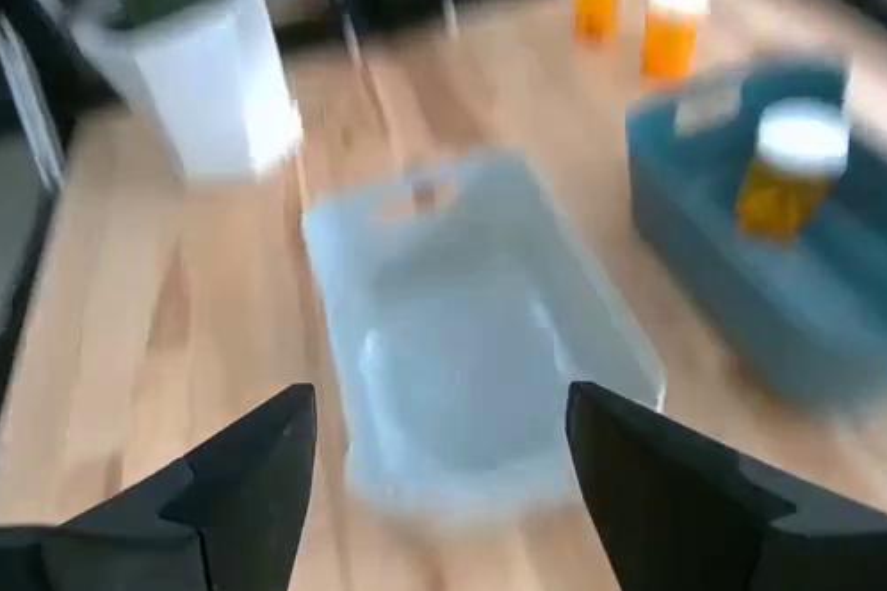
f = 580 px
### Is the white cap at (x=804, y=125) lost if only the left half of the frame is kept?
Yes

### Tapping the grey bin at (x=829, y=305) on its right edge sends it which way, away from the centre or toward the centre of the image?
Toward the centre

